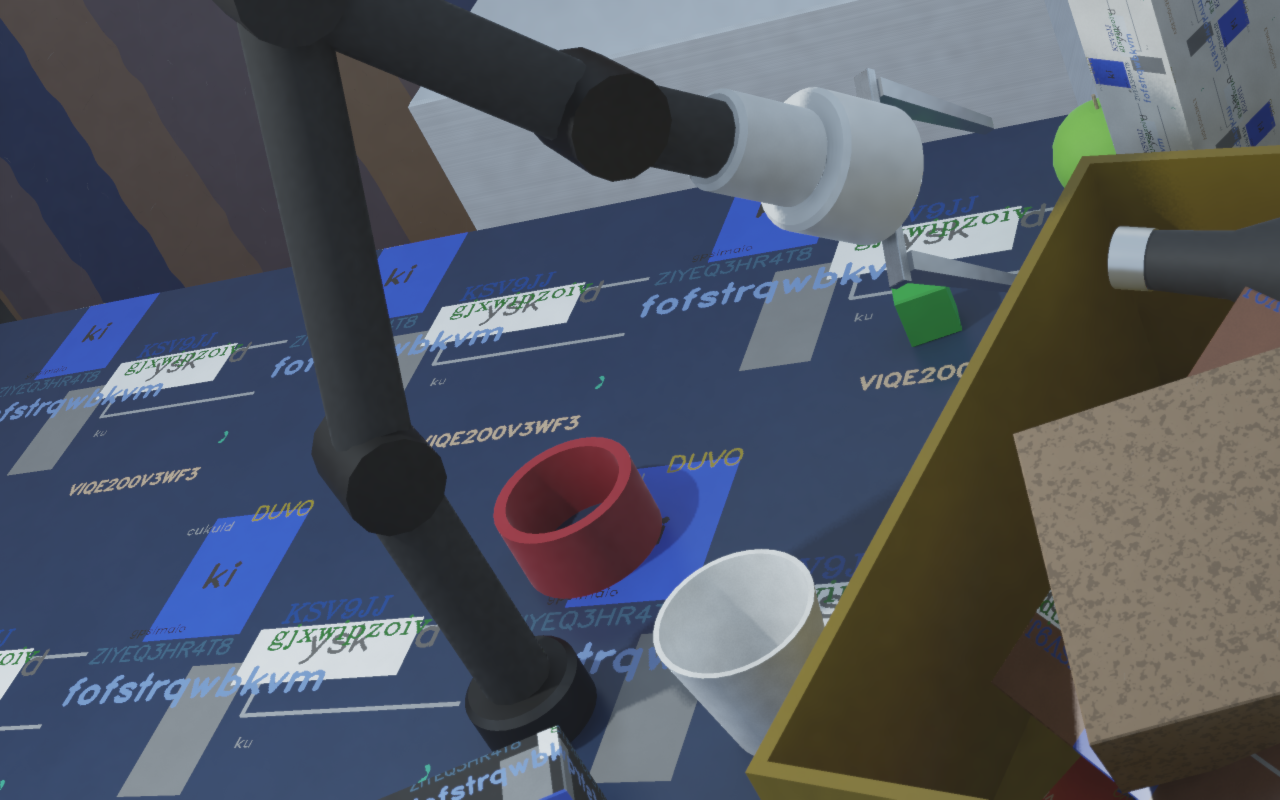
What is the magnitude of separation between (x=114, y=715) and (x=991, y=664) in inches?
24.74

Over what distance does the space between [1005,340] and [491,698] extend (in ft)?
1.152

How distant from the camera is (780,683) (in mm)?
919

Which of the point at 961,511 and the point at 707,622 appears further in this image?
the point at 707,622

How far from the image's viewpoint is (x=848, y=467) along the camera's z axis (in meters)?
1.118

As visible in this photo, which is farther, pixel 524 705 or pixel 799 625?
pixel 524 705

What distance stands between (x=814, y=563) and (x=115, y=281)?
7.950 feet

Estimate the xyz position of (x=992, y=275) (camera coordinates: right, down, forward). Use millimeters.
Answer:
(195, -69, 1032)

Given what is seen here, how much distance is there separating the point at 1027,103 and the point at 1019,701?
141.9 centimetres

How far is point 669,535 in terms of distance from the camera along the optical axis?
3.733ft

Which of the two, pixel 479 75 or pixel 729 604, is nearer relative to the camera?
pixel 479 75

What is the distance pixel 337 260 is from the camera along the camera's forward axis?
0.876 metres

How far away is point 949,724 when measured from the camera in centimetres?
84.5

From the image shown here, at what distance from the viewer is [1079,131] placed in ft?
3.851

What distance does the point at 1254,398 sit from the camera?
2.454 feet

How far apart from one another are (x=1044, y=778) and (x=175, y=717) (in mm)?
587

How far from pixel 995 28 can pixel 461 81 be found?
132.8 cm

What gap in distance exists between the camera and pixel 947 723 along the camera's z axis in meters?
0.843

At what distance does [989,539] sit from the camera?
871 millimetres

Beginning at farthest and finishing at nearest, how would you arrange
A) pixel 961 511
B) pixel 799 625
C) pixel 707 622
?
pixel 707 622 > pixel 799 625 > pixel 961 511

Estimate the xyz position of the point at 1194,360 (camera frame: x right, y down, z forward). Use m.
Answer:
(0.299, -0.021, 1.008)

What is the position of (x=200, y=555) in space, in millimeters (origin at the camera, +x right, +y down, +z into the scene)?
(-315, 112, 1339)

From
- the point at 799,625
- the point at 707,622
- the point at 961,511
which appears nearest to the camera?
the point at 961,511
